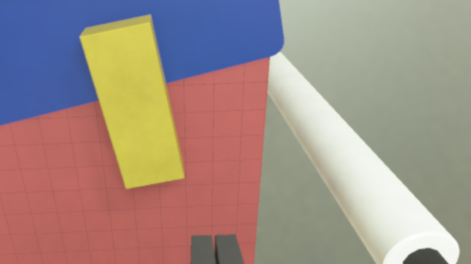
How much reach is still needed along the approach axis to get level with the block? Give it in inches. Just the number. -> 10
How would the gripper need to translate, in its own coordinates, for its tips to touch the point at 130,23? Give it in inches. -> left 2, up 1, forward 10
How much does the wrist need to advance for the fingertips to be even with the point at 2,55? Give it in inches. Just the number. -> 11
tool tip to the point at 193,17, distance please
Give it in inches. Just the number. -> 11
How far to the side of the end effector does the block lie? Give it in inches. -> left 2
sideways move needed to align with the point at 2,55? Give it in inches. -> left 7
